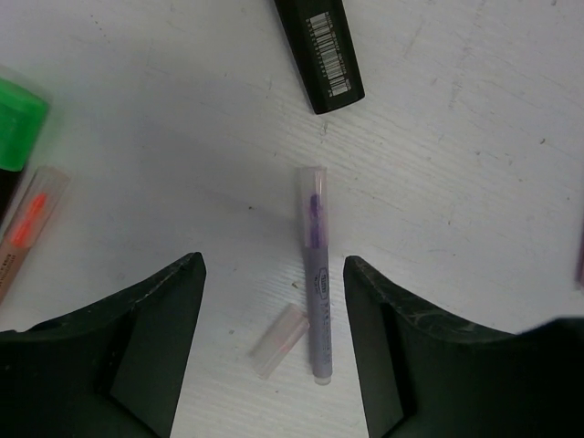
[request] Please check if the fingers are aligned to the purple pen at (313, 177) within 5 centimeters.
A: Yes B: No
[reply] A
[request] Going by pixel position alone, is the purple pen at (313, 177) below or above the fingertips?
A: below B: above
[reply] B
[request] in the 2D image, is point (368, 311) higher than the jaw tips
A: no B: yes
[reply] A
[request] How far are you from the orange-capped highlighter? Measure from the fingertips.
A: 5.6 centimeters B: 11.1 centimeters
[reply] B
